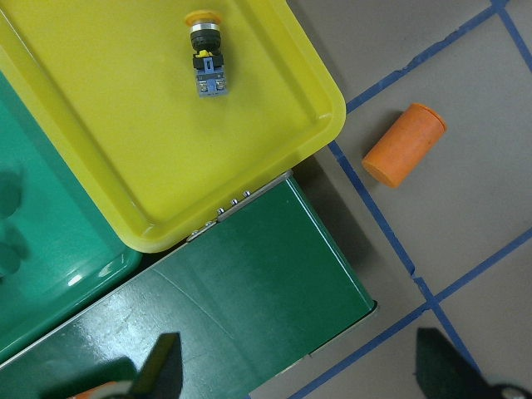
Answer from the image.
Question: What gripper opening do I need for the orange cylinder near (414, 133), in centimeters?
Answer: Close to 4.4 centimeters.

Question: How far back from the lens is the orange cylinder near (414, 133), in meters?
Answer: 0.386 meters or so.

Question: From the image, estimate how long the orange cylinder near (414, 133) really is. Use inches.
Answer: Roughly 3.4 inches.

